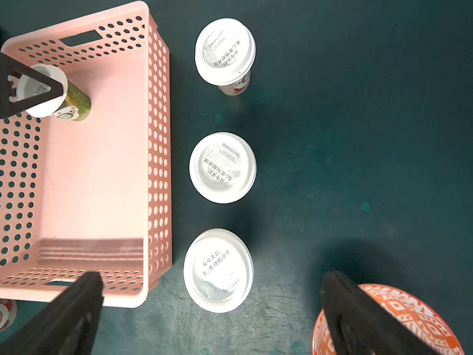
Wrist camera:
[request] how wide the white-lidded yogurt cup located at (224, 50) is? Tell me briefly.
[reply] Probably around 2.8 inches.
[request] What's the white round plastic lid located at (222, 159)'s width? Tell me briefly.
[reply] I'd put it at 2.9 inches.
